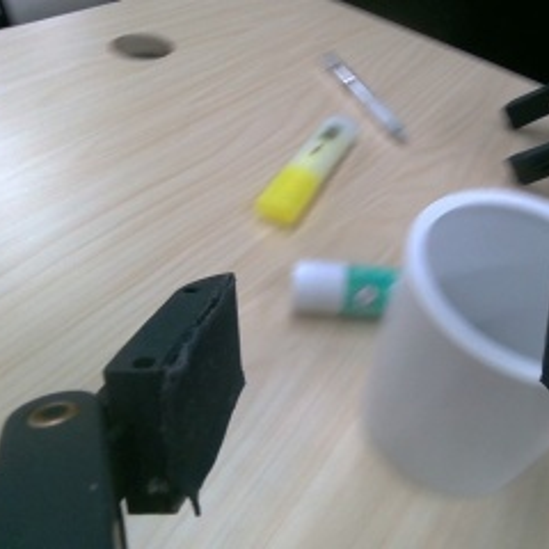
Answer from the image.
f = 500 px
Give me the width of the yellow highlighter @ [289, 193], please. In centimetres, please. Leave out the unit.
2.5
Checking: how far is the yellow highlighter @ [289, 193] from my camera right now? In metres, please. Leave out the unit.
0.300
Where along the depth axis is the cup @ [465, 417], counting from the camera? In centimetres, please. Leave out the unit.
16.6
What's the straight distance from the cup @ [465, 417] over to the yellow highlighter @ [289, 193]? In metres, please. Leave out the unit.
0.181
